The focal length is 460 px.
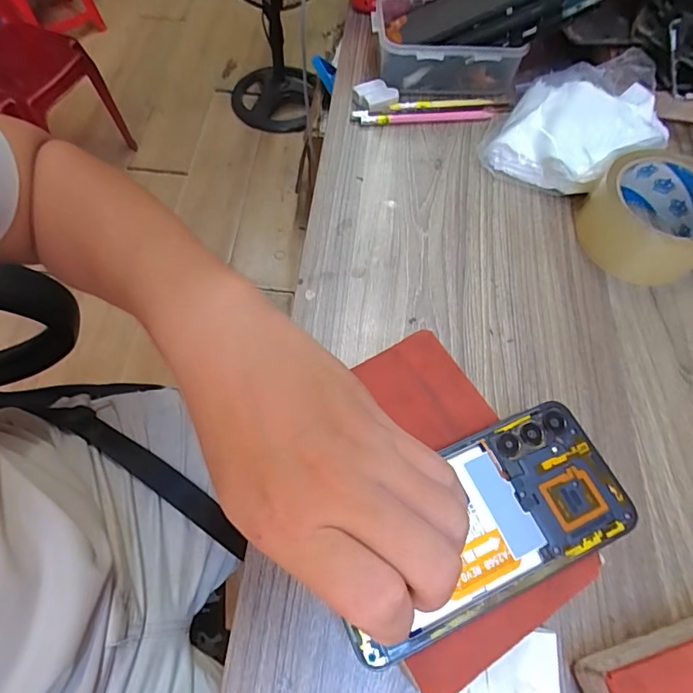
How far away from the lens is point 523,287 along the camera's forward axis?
0.356 metres

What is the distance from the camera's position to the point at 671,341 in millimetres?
339

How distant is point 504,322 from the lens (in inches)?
13.47

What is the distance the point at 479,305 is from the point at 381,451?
19.0 cm

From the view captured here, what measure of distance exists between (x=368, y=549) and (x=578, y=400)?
0.218 metres

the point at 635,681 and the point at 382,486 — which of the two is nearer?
the point at 382,486

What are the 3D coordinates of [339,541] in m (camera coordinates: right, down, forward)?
(-0.002, 0.071, 0.168)

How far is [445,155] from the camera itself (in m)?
0.415

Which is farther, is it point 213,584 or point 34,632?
point 213,584

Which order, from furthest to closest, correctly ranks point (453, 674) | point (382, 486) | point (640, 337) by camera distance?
point (640, 337), point (453, 674), point (382, 486)

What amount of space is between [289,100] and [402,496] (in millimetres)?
1519

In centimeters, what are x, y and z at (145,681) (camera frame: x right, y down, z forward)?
(-16.1, 26.9, 36.9)

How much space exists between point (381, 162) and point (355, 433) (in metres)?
0.295

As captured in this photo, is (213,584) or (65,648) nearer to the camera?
(65,648)

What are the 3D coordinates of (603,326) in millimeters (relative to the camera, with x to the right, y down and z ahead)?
(192, -15, 343)

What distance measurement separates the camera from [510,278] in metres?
0.359

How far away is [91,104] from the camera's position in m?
1.271

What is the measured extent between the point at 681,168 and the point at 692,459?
0.222 meters

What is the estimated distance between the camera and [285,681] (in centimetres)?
23.9

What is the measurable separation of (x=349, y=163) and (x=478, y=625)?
349 millimetres

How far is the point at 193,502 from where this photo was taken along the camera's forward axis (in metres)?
0.418

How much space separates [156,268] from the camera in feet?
0.807

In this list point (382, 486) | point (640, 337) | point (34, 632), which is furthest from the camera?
point (640, 337)
